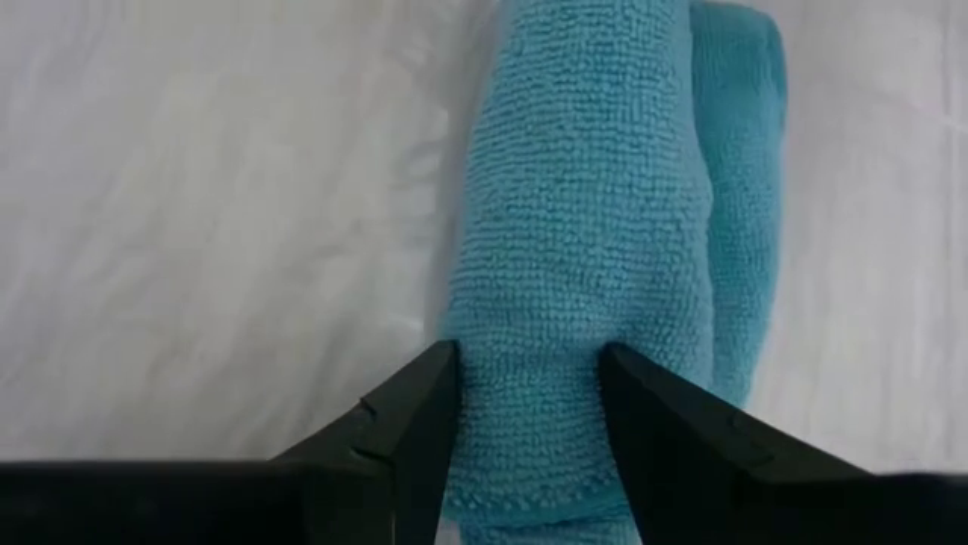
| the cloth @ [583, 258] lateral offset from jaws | Right by 0.8 cm |
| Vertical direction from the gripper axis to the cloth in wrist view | Up |
